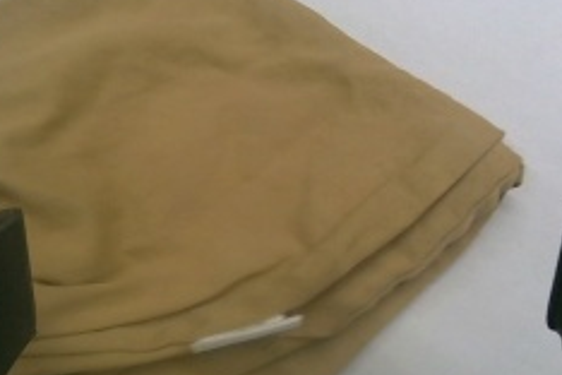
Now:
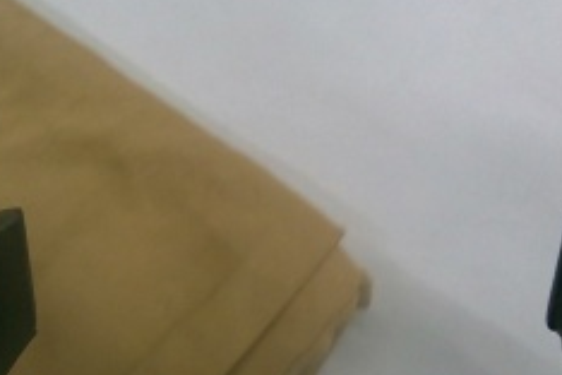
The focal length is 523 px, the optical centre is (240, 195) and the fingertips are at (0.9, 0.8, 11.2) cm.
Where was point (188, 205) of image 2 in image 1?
[394, 109]
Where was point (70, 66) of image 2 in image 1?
[304, 19]
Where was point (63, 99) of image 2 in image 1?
[300, 39]
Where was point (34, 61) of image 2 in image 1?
[278, 14]
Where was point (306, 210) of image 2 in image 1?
[478, 117]
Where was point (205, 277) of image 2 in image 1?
[409, 151]
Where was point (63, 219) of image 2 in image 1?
[303, 114]
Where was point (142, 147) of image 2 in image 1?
[361, 71]
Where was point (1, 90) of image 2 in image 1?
[256, 31]
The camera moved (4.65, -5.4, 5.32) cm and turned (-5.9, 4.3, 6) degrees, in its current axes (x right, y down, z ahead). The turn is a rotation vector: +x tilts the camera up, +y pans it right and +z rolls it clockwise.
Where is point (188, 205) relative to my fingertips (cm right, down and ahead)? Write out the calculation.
In image 1: (394, 109)
Lens distortion: small
Corrected for the turn = (394, 109) rotated by (5.9, -4.3, -6) degrees = (343, 41)
Shift in y = 41 - 205 = -164 px
Pixels from centre = 41 - 195 = -154 px
Depth = (focal length * move down - pixels from centre * move ahead) / shift = (523 * (-5.4) - (-154) * 5.32) / (-164) = (-2824.2 - (-819.28)) / (-164) = -2004.92 / (-164) = 12.2 cm
Right of the camera = (x - centre x) * depth / focal length = (188 - 240) * 12.2 / 523 = -1.2 cm
Down from the camera = (y - centre y) * depth / focal length = (205 - 195) * 12.2 / 523 = 0.2 cm
From the fingertips = (right, down, depth) - fingertips = (-1.2, 0.2, 12.2) - (0.9, 0.8, 11.2) = (-2.1, -0.6, 1.0) cm
Is that point where the fingertips would close? maybe
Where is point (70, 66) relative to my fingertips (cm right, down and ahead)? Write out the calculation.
In image 1: (304, 19)
Lens distortion: small
Corrected for the turn = (304, 19) rotated by (5.9, -4.3, -6) degrees = (244, -46)
Shift in x = 244 - 70 = 174 px
Pixels from centre = 244 - 240 = 4 px
Depth = (focal length * move right - pixels from centre * move ahead) / shift = (523 * 4.65 - 4 * 5.32) / 174 = (2431.95 - 21.28) / 174 = 2410.67 / 174 = 13.9 cm
Right of the camera = (x - centre x) * depth / focal length = (70 - 240) * 13.9 / 523 = -4.5 cm
Down from the camera = (y - centre y) * depth / focal length = (66 - 195) * 13.9 / 523 = -3.4 cm
From the fingertips = (right, down, depth) - fingertips = (-4.5, -3.4, 13.9) - (0.9, 0.8, 11.2) = (-5.4, -4.2, 2.7) cm
Is that point where the fingertips would close? no
